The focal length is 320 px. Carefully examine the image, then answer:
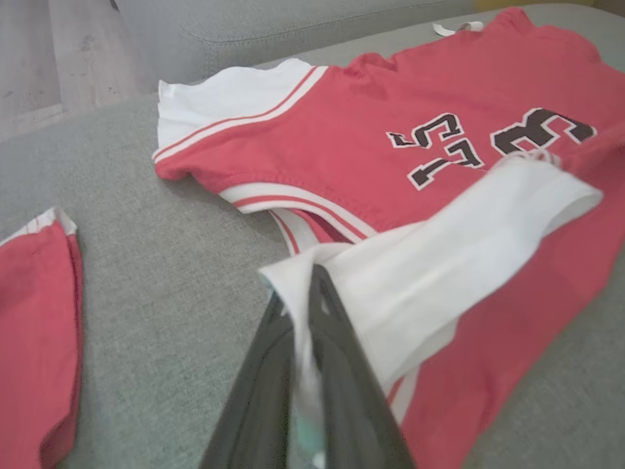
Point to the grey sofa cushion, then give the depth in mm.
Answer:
(160,215), 184 mm

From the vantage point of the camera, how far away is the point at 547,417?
134 mm

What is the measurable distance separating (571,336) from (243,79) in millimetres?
297

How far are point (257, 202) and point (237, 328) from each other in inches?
2.49

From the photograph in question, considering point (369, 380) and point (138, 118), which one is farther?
point (138, 118)

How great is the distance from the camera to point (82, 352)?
5.36 inches

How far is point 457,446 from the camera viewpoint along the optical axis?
118mm

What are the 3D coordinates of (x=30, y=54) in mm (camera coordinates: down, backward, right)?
(-627, -1051, -977)

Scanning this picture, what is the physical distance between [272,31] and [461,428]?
1.626 ft

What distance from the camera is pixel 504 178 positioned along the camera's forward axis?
4.87 inches

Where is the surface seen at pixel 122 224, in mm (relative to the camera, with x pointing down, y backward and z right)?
(-6, -179, -109)

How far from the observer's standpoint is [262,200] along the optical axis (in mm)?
163

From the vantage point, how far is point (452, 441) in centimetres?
11.8

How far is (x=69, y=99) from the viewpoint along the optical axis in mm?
895

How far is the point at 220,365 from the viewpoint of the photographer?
0.448 feet

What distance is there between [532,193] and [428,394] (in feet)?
0.28

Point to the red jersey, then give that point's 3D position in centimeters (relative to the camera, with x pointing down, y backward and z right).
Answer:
[355,124], at (-7.8, -22.9, 3.0)

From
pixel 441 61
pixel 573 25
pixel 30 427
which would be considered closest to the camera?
pixel 30 427

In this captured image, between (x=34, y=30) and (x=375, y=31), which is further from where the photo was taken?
(x=34, y=30)
